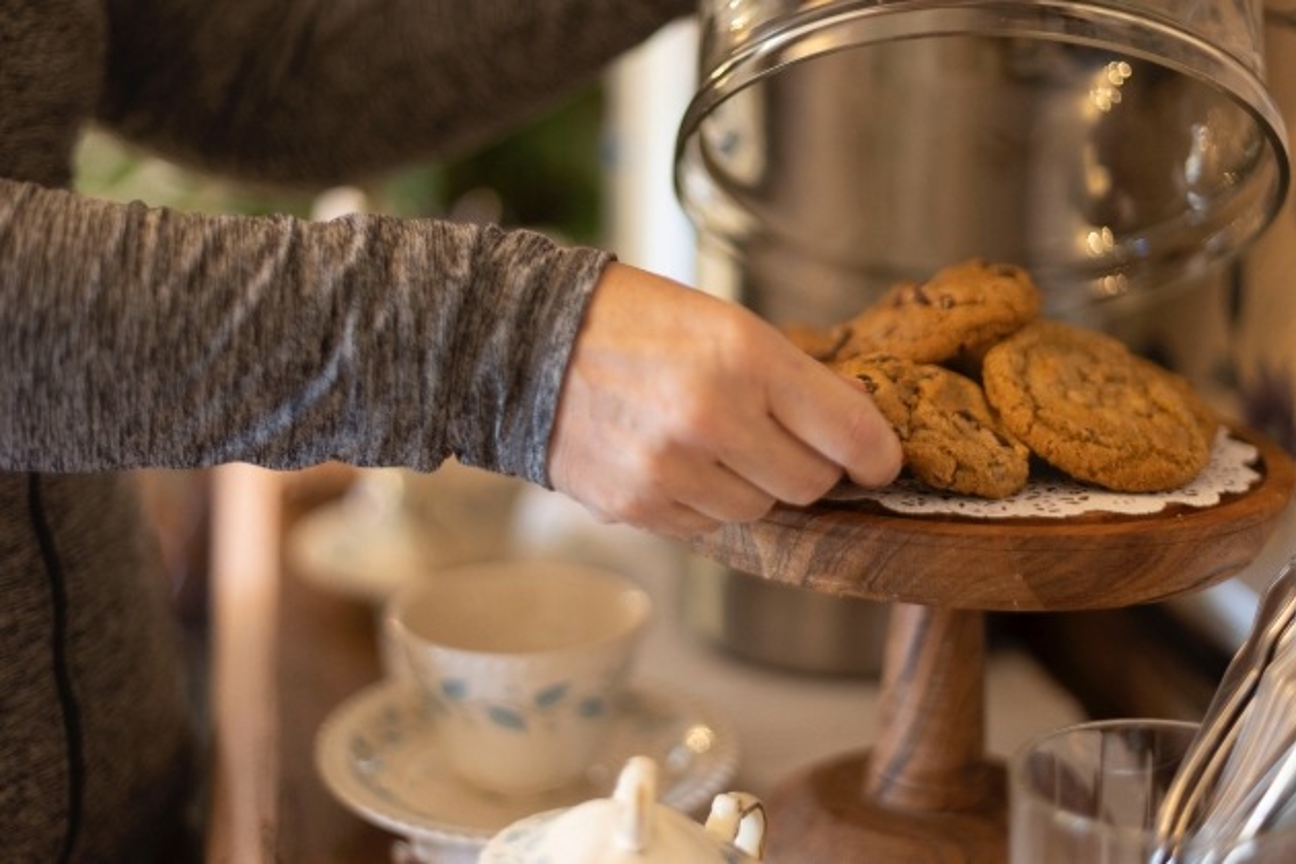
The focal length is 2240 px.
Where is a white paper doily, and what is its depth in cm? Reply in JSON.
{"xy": [1068, 490], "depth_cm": 84.8}
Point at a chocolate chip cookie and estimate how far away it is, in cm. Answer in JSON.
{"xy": [1095, 408], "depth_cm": 85.7}
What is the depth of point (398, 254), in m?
0.778
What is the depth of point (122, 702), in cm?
96.9
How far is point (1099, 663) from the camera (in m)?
1.126
